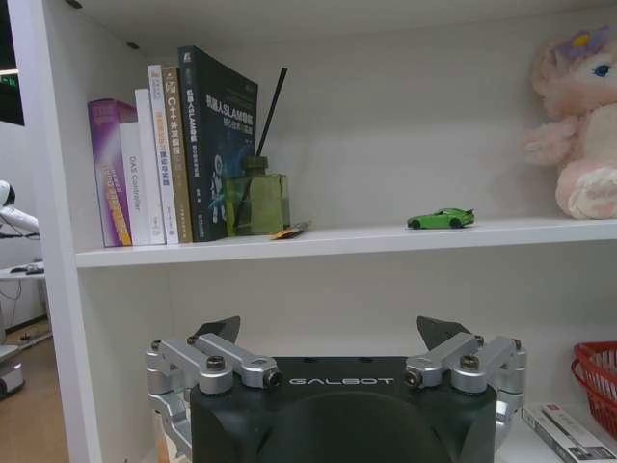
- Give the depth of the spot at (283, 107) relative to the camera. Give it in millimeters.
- 669 mm.
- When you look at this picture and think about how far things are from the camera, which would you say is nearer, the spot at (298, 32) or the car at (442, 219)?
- The car at (442, 219).
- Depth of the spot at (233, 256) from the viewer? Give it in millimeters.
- 458 mm.
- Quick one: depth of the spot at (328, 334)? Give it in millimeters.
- 704 mm.
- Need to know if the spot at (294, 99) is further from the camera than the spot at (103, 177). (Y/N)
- Y.
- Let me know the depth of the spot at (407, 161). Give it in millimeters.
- 659 mm.
